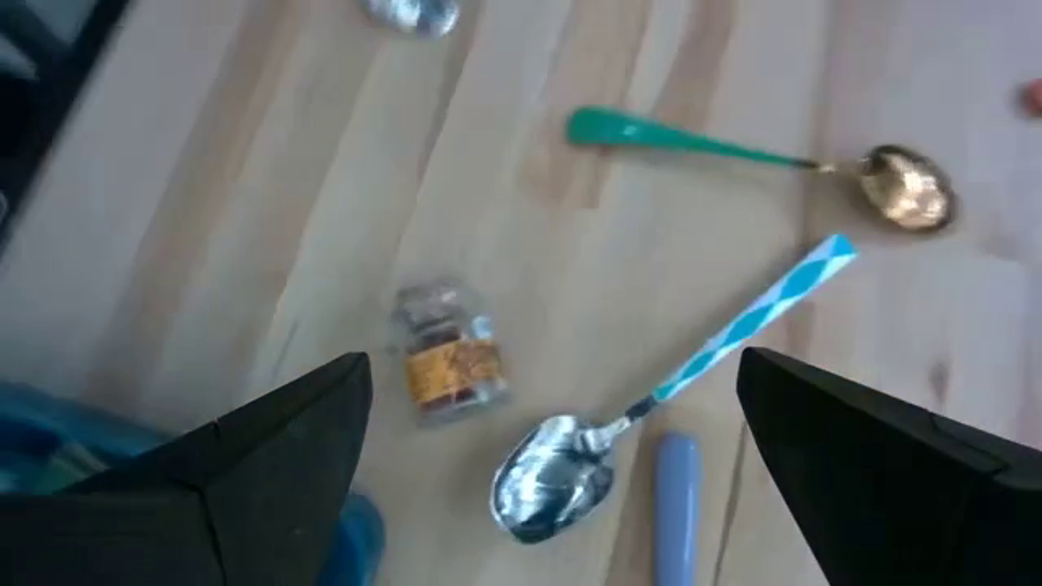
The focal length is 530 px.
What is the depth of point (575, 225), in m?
0.256
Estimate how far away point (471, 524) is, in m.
0.227
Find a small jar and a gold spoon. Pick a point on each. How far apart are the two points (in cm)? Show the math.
Small jar: at (453, 368), depth ≈ 22.8 cm
Gold spoon: at (902, 181), depth ≈ 24.8 cm
Offset across the image ≈ 22.6 cm
Depth offset = 24.8 − 22.8 = 2.0 cm
Total distance = √(offset across the image² + depth offset²) = √(22.6² + 2.0²) = 22.7 cm
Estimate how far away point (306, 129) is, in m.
0.268
